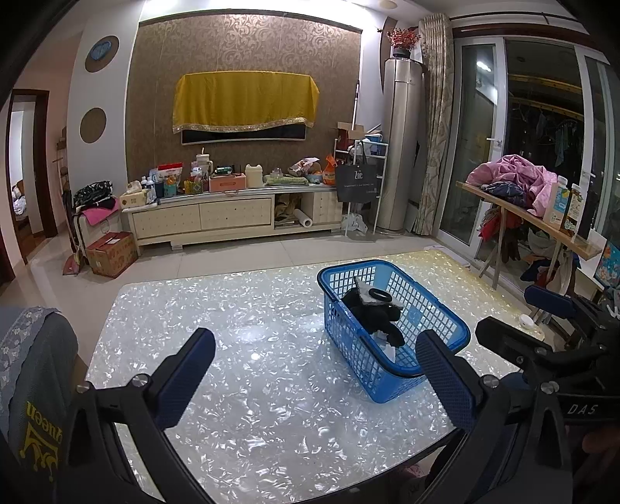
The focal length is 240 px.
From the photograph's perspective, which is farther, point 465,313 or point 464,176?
point 464,176

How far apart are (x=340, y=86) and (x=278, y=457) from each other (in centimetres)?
239.0

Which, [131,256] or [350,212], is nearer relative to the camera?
[131,256]

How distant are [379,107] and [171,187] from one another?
198.4 centimetres

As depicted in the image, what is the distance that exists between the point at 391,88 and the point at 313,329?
7.028 feet

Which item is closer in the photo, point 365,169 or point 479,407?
point 479,407

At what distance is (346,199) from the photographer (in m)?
1.84

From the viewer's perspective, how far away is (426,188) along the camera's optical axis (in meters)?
2.02

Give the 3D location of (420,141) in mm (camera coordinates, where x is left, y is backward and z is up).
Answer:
(-1052, -1952, 1157)

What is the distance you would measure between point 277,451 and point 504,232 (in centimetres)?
117.4

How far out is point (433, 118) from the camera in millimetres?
1702

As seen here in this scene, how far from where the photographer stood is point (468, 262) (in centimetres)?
184.0

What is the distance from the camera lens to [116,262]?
1196 millimetres

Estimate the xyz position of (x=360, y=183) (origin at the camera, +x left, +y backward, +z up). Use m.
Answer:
(-0.373, -1.785, 0.598)

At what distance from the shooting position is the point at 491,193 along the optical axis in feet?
2.25

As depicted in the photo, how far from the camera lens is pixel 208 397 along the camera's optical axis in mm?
321

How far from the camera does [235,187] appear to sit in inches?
61.47

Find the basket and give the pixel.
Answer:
(391, 380)
